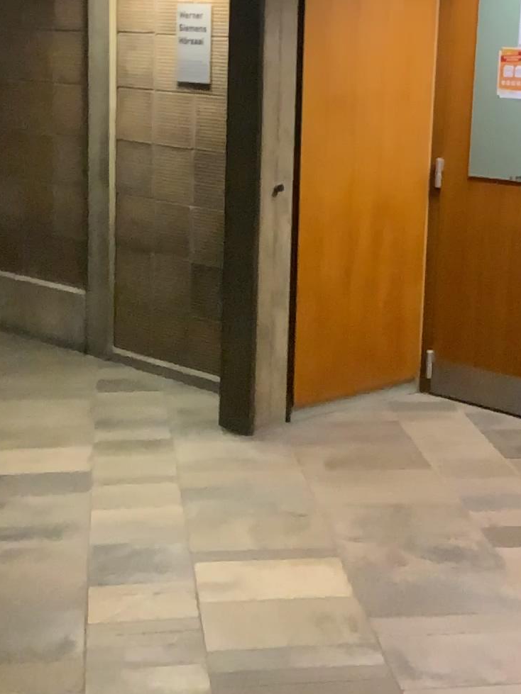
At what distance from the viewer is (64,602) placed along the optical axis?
3.22 meters

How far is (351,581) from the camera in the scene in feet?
11.2

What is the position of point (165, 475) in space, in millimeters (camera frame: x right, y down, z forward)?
(-337, 453, 4150)

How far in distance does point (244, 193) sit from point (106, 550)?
59.3 inches

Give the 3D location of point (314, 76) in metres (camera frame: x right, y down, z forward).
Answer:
(0.21, -1.08, 4.46)

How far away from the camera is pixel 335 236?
15.5 feet

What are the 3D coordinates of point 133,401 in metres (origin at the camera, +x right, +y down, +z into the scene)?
(-0.54, 0.23, 4.94)

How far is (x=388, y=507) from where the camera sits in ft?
12.9

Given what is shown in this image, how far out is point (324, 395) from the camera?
4915 mm

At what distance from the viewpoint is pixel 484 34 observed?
15.3 feet

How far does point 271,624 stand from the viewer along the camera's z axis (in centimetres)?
315

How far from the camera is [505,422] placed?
4.84m

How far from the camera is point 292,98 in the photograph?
14.4 feet
